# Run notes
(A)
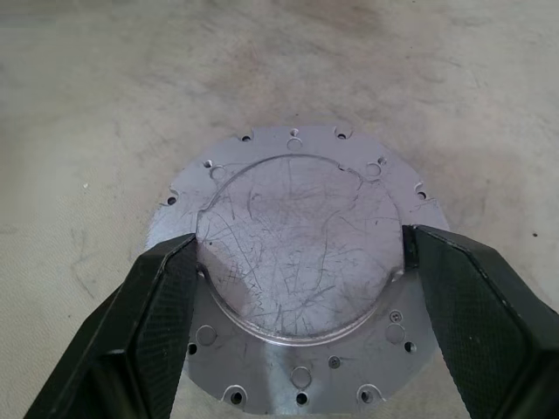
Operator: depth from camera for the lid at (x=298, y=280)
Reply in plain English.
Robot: Somewhere near 9.6 centimetres.
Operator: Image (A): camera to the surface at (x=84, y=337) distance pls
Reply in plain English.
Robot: About 6.1 centimetres from the camera.
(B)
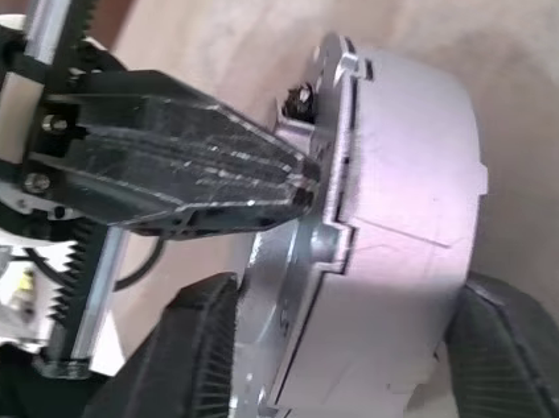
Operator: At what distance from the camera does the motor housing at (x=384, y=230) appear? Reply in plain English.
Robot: 8.0 centimetres from the camera.
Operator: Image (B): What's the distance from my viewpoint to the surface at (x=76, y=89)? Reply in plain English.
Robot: The surface at (x=76, y=89) sits about 11.4 centimetres away.
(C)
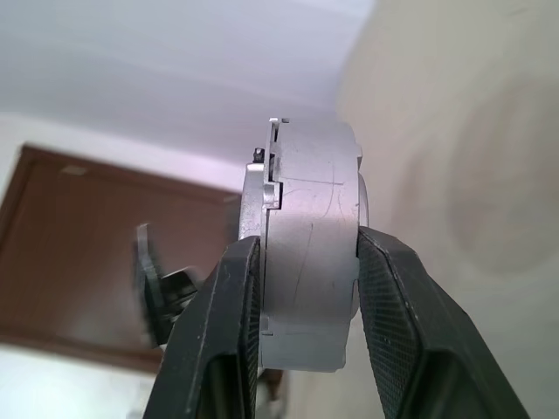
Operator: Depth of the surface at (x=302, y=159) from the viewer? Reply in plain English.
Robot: It's roughly 10.5 centimetres from the lens.
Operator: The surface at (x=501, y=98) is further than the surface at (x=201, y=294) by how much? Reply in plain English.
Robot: It's 12.5 centimetres farther away.
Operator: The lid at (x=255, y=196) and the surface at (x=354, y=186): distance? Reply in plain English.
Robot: My estimate is 3.0 centimetres.
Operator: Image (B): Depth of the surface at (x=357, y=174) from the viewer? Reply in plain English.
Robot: Somewhere near 8.1 centimetres.
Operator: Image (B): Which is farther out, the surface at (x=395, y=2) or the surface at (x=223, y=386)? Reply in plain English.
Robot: It's the surface at (x=395, y=2).
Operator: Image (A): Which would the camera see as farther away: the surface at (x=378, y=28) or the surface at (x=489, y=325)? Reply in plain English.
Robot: the surface at (x=378, y=28)
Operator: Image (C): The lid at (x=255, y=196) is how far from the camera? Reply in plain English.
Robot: I'd say 10.8 centimetres.
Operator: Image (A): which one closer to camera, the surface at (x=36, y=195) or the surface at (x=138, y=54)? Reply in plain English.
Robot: The surface at (x=36, y=195) is the nearer one.
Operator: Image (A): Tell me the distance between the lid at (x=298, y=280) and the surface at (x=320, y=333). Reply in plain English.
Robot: Roughly 1.5 centimetres in a straight line.
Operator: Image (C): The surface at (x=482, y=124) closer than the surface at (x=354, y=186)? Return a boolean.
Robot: false
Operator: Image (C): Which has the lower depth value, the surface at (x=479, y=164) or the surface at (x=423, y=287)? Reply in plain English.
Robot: Pretty sure it's the surface at (x=423, y=287).
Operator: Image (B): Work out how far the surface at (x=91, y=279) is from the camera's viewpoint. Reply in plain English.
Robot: 13.0 centimetres.
